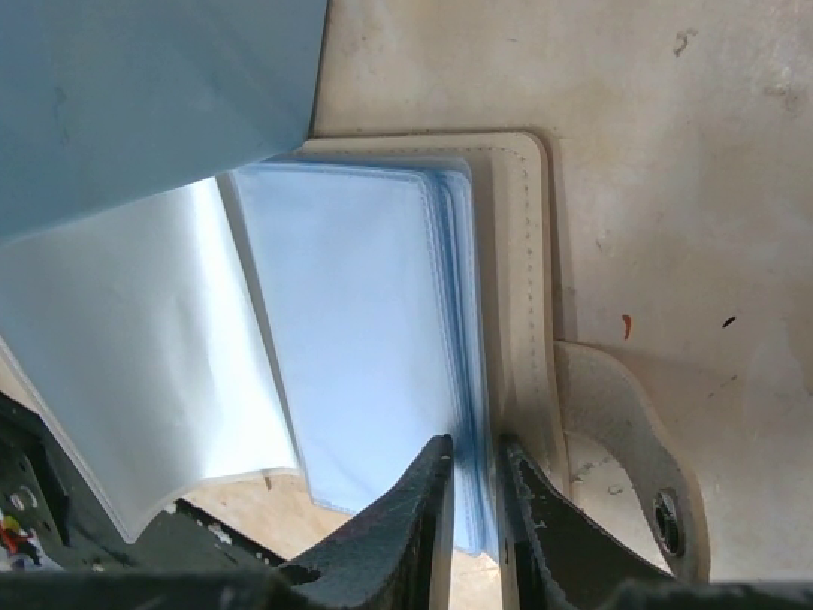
1. Is the card holder located at (x=525, y=293) found on the right side of the jaws from the camera's view? Yes or no?
yes
2. How far back from the lens is the card holder located at (x=525, y=293)? Tell me briefly.
5.0 inches.
